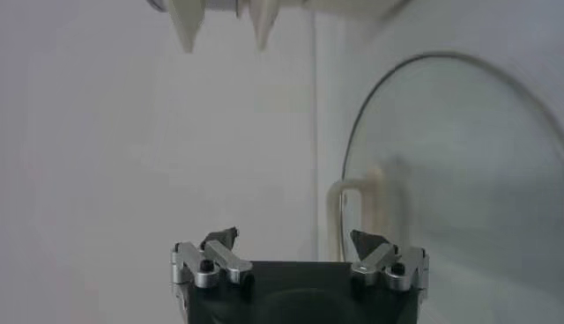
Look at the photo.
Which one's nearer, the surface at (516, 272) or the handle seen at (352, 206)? The surface at (516, 272).
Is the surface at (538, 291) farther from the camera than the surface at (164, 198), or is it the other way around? The surface at (164, 198).
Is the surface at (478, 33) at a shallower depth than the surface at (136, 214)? Yes.
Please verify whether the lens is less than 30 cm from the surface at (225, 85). No.
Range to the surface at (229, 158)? Roughly 51.1 cm.
